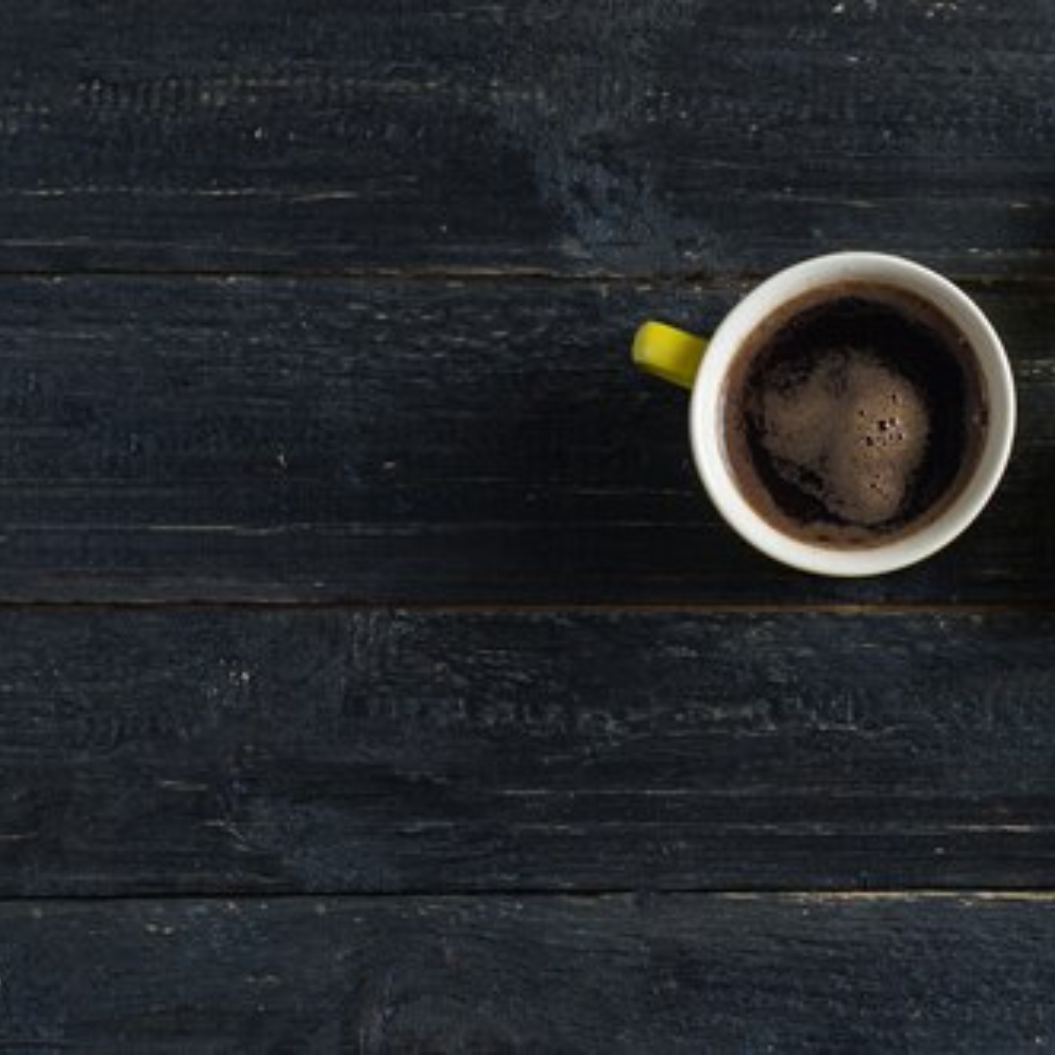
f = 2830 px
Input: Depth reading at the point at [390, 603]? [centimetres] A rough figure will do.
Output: 92 cm.
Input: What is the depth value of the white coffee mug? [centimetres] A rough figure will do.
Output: 87 cm.
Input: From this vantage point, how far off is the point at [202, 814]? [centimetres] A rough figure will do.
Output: 92 cm.
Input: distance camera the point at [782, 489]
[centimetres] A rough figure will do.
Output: 88 cm.
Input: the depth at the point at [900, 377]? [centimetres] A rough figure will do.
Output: 88 cm.
